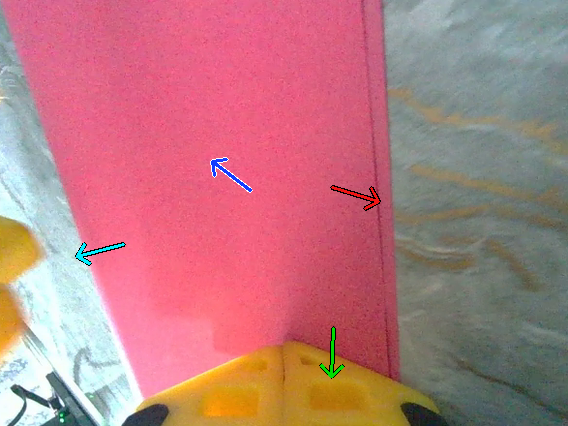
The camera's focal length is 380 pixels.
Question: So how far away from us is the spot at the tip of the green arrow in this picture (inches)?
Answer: 3

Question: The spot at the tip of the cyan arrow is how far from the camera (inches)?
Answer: 8

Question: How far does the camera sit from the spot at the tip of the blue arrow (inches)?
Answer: 4

